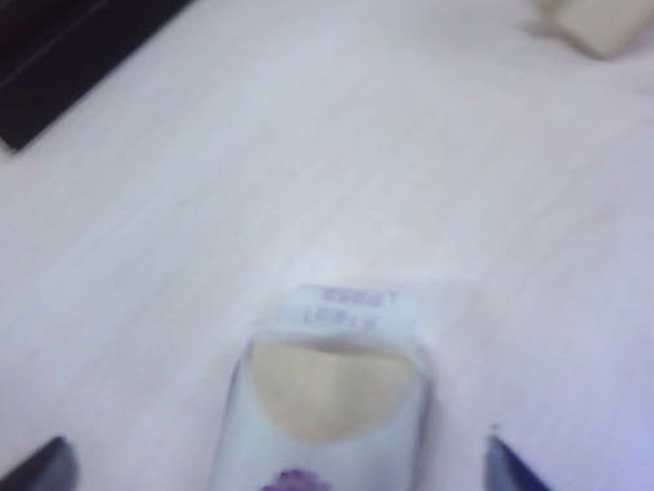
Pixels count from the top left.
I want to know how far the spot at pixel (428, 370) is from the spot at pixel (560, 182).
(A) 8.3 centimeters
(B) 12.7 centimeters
(A) 8.3 centimeters
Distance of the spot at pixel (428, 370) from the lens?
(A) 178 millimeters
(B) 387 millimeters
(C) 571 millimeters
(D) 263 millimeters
(A) 178 millimeters
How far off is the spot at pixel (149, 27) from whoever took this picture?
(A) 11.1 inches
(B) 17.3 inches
(A) 11.1 inches
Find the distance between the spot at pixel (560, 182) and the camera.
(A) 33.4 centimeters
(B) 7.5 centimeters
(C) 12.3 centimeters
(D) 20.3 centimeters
(D) 20.3 centimeters
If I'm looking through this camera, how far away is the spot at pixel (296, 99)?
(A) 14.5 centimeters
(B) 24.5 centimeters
(B) 24.5 centimeters
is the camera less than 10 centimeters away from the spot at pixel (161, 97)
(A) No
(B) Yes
(A) No
